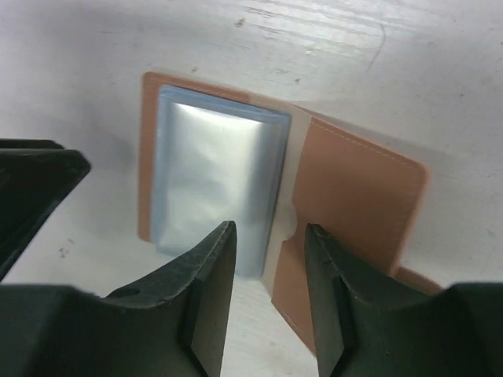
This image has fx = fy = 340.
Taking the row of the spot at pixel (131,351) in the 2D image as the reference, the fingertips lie above it.
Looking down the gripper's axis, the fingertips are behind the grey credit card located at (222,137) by 0.043 meters.
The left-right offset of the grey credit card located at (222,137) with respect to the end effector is 0.023 meters to the left.
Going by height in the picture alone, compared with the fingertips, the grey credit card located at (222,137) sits higher.
